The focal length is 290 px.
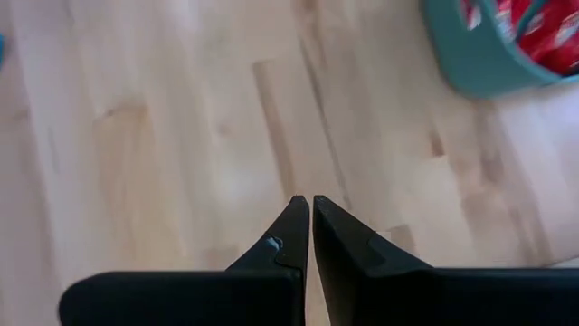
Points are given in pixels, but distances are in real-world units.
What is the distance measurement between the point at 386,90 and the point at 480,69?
0.214 feet

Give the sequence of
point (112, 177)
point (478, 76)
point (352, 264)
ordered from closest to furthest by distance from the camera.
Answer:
point (352, 264) < point (478, 76) < point (112, 177)

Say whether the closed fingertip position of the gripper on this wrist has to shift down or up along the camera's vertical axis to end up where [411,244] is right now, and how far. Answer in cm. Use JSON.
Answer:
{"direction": "down", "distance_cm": 4.6}

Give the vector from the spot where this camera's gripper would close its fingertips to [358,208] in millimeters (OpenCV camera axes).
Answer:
(44, 19, 117)

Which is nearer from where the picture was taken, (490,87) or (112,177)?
(490,87)

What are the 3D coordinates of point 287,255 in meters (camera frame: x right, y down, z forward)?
(0.000, 0.021, 0.064)

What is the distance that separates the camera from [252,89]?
0.768 feet

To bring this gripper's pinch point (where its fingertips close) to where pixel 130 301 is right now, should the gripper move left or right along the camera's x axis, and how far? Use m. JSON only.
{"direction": "left", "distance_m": 0.030}

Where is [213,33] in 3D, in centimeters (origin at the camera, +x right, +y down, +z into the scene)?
(-6.1, -10.2, 23.8)

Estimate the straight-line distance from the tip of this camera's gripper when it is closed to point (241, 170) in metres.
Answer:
0.128

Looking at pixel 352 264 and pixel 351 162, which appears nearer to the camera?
pixel 352 264

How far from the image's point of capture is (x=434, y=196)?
22.8 cm

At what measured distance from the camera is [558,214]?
229 mm

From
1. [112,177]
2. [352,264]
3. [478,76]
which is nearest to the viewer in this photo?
[352,264]

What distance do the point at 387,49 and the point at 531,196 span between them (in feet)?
0.535

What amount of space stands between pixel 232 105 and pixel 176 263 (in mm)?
127

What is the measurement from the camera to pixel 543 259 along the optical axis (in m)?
0.225

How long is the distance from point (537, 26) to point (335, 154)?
7.24 inches

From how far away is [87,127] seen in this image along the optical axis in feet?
0.749

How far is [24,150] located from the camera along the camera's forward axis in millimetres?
225

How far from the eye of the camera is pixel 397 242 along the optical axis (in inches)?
8.83

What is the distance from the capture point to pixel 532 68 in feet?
0.517

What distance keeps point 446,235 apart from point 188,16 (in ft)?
0.882

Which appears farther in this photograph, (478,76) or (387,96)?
(387,96)

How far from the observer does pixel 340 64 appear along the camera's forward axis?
9.36 inches

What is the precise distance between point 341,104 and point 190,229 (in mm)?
152

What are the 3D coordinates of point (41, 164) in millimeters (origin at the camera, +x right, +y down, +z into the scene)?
(-190, 3, 224)
